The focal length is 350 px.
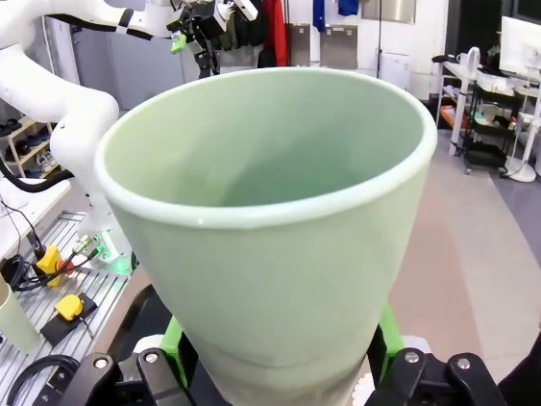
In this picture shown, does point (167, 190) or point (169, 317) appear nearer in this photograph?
point (167, 190)

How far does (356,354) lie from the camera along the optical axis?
9.7 centimetres

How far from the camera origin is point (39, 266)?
717 millimetres

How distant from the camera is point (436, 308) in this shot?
495 millimetres

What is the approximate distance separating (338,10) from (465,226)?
2.587 meters

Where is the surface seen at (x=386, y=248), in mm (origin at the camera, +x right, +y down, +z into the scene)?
(24, 9, 68)

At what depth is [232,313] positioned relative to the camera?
7.0 cm

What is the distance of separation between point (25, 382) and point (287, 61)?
3.802 meters

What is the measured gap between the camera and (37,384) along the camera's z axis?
1.748 ft

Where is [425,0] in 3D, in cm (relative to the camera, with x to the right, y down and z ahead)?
(168.7, -223.2, 310.5)

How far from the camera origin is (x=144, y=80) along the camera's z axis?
12.114 ft

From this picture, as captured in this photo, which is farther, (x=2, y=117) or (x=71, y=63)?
(x=71, y=63)

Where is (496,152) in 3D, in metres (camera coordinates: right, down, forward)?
(1.884, -0.431, 2.464)

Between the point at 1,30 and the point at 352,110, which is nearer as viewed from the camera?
the point at 352,110

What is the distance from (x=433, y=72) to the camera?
353.8 cm

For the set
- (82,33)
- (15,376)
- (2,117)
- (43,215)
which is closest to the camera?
(15,376)

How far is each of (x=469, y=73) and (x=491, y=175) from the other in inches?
32.74

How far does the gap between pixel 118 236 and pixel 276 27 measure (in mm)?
3219

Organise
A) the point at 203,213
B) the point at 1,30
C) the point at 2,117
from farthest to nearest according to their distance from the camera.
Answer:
the point at 2,117 > the point at 1,30 > the point at 203,213

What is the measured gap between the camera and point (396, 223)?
65mm

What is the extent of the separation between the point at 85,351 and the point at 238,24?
345.6 cm

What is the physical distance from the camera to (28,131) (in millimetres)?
2584

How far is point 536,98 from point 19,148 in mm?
4357
